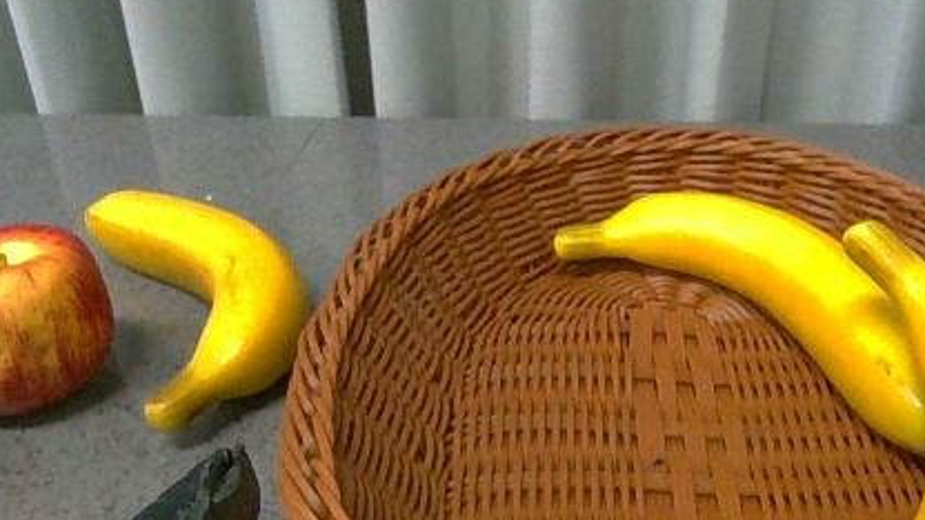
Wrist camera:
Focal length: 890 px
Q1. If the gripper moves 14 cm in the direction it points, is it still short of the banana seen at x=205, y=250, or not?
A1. Yep.

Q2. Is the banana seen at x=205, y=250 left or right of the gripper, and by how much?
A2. Left: 146 mm.

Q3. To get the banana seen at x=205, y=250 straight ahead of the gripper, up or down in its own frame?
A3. Down.

